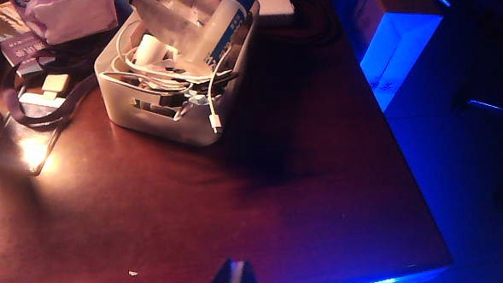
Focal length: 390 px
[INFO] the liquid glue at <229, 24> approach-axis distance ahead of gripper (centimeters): 43
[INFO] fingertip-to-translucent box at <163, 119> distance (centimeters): 38
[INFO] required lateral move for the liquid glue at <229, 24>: left
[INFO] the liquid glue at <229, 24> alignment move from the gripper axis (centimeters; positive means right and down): -5, 7
